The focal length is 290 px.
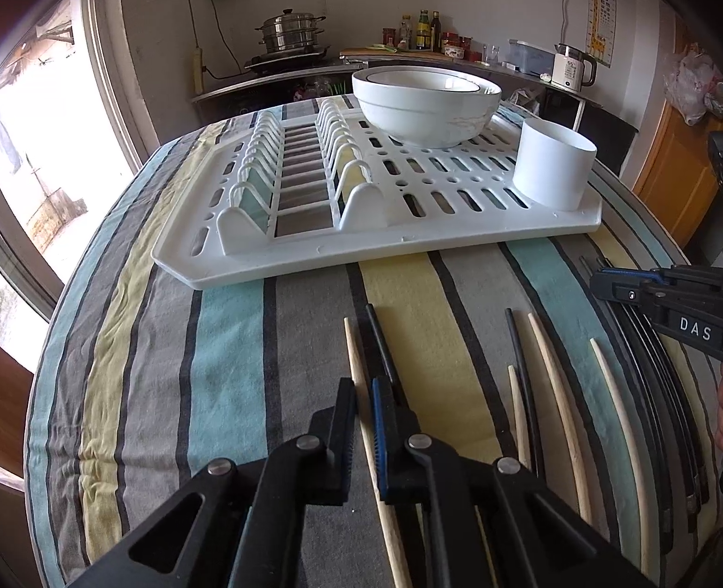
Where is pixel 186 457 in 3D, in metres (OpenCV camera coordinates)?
(-0.086, 0.078, 0.105)

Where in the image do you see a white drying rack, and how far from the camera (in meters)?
[412,237], 0.172 meters

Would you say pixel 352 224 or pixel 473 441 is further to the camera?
pixel 352 224

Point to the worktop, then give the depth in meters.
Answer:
(226, 345), 0.143 meters

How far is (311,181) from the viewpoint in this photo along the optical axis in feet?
0.752

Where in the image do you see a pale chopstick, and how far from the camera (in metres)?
(354, 349), 0.137 metres

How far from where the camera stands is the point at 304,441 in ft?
0.247

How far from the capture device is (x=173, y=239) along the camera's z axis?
18.1cm

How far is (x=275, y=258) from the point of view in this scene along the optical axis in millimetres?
165

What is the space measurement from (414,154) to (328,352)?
214 mm

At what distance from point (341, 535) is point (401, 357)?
8.8 centimetres

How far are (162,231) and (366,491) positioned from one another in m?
0.225

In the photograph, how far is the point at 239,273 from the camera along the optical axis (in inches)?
6.05

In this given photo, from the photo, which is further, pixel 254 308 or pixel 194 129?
pixel 194 129

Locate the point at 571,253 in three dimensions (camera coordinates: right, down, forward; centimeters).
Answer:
(16.0, -3.3, 17.7)

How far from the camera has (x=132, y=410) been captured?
0.118 m

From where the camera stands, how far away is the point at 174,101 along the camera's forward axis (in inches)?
30.12

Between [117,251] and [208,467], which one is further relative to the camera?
[117,251]

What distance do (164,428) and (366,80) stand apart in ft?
1.065

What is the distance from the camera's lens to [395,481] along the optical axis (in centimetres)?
6.5
